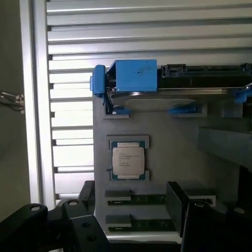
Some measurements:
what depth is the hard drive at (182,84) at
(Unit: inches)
5.3 inches
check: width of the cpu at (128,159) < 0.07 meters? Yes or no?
yes
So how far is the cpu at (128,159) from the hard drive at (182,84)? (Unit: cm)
15.7 centimeters
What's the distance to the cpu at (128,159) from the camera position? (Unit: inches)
10.7 inches
